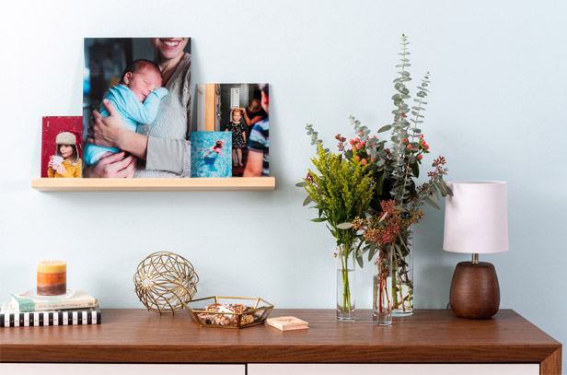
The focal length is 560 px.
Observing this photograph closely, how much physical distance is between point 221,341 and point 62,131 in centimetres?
97

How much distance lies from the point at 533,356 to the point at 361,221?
1.99ft

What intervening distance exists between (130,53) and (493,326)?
1.52 m

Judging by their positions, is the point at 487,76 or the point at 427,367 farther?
the point at 487,76

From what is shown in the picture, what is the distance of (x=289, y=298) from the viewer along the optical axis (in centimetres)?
204

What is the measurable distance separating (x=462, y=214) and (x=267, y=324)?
2.35 feet

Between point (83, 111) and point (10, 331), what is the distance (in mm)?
762

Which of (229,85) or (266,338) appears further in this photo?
(229,85)

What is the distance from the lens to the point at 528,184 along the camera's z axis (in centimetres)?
206

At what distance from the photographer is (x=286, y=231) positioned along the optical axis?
2.04 m

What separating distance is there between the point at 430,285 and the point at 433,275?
4 cm

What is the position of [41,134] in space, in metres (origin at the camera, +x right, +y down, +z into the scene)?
(-0.86, -0.19, 2.01)

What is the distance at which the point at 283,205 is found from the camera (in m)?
2.04

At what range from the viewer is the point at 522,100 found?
6.75 feet

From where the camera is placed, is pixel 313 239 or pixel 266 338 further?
pixel 313 239

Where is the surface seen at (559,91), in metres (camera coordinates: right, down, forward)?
(1.00, -0.35, 2.05)

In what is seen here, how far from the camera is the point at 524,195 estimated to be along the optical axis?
206 cm

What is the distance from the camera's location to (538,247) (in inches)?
81.2

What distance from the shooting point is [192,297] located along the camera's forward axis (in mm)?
1950

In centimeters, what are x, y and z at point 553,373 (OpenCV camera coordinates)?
(75, 52, 157)

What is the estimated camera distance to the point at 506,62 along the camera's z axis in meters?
2.05
